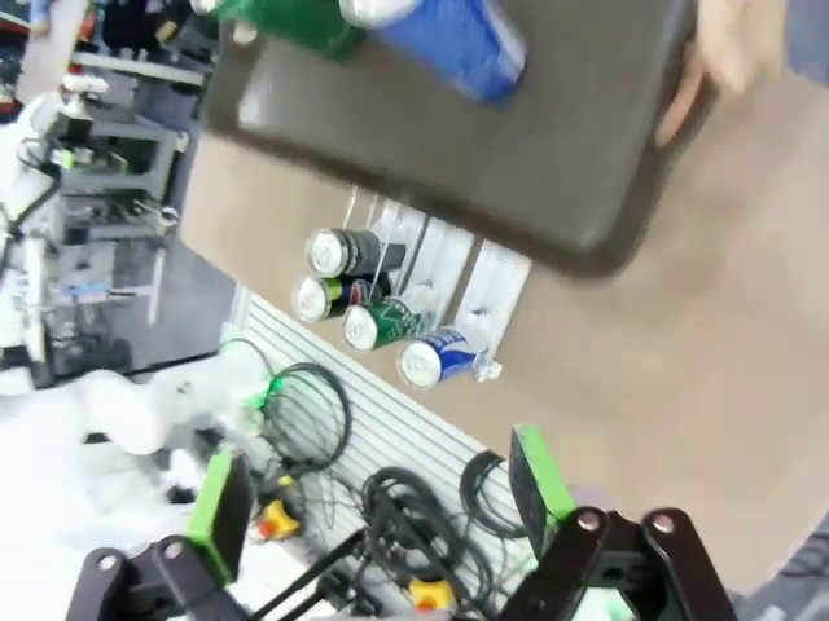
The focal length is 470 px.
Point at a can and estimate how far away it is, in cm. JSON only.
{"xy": [334, 251], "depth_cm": 51.0}
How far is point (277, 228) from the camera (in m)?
0.753
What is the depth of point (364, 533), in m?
0.869
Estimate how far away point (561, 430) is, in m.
0.557
